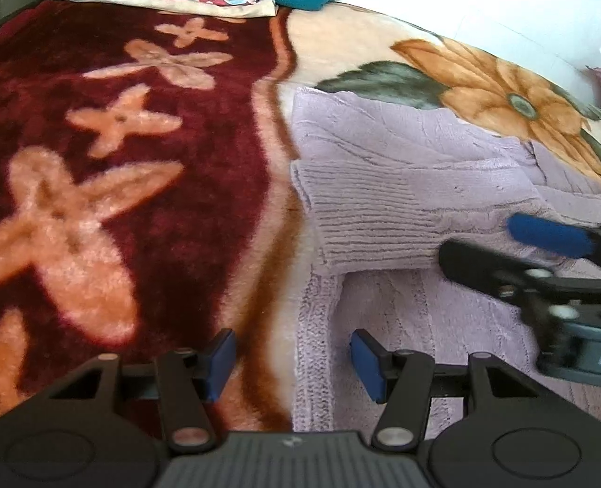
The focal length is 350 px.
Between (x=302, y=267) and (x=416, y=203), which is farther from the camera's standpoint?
(x=416, y=203)

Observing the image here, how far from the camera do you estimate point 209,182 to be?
0.741 feet

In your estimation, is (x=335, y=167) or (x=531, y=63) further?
(x=531, y=63)

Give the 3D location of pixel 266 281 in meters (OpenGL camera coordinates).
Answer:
(-0.018, -0.020, -0.184)

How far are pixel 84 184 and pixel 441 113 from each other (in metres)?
0.34

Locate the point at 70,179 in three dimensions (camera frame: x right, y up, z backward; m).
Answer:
(-0.157, 0.045, -0.199)

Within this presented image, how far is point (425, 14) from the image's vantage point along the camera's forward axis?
67.2cm

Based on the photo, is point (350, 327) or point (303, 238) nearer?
point (350, 327)

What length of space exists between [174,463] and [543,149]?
48.0 centimetres

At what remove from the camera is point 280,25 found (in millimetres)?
461

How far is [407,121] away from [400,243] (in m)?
0.18

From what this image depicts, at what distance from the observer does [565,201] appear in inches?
11.03

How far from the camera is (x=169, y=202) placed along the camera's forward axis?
0.21 meters

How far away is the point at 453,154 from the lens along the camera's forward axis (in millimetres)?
302

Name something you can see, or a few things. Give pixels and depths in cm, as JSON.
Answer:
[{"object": "flowered blanket", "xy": [77, 174], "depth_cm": 20.4}, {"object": "lilac knitted sweater", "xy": [406, 183], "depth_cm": 23.3}]

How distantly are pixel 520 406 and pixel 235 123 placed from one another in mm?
277

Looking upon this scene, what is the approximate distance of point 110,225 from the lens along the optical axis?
0.604 feet

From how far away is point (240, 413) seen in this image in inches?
5.45
